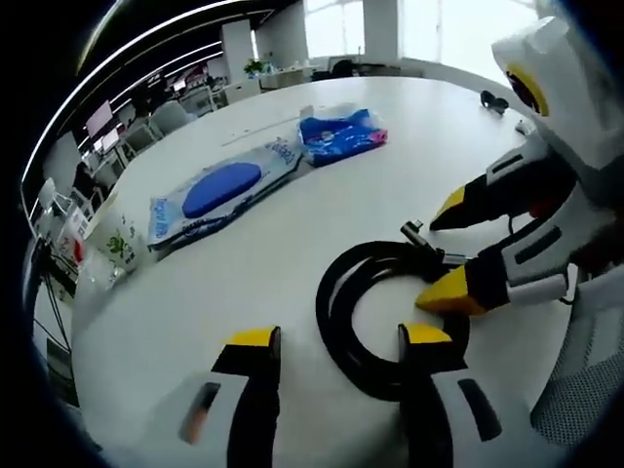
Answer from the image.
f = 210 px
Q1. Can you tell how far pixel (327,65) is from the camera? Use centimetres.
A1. 227.7 cm

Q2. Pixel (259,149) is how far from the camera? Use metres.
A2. 0.269 m

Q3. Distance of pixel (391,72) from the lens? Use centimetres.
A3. 170.8 cm

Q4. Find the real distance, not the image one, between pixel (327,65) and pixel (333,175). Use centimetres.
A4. 326.7 cm

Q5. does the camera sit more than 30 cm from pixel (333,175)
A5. Nope

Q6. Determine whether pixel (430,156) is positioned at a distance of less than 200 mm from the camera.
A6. Nope

